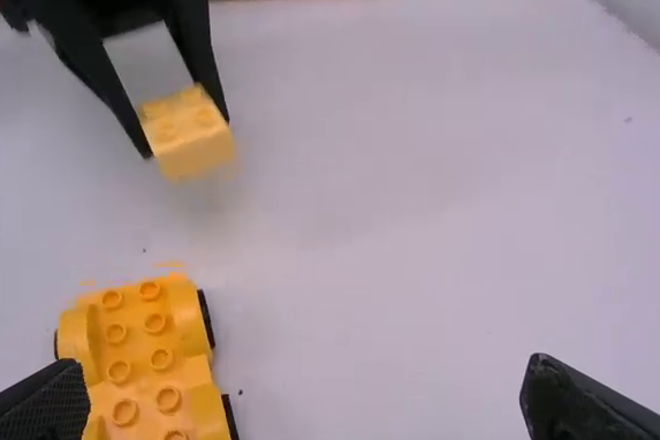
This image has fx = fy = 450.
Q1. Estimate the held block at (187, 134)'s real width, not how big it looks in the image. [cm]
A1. Approx. 3 cm.

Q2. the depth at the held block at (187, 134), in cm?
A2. Approx. 18 cm.

